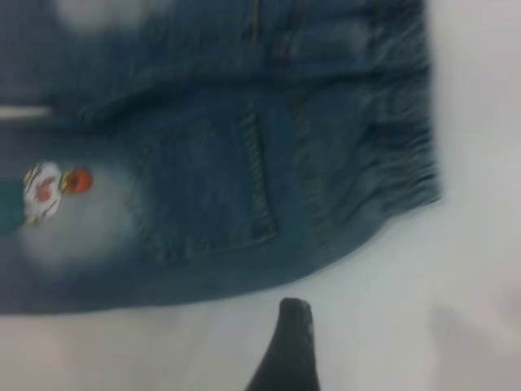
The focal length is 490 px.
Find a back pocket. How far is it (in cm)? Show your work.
Pixel: (198, 201)
Opposite edges: (187, 128), (209, 253)
Size in pixels = sqrt((209 - 187)**2 + (253 - 128)**2) = 127 px
Real size ~ 11.7 cm
Distance = focal length * real size / size in pixels = 490 * 11.7 / 127 = 45.1 cm
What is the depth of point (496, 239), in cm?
35.1
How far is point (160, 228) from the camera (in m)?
0.44
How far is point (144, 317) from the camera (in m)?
0.45
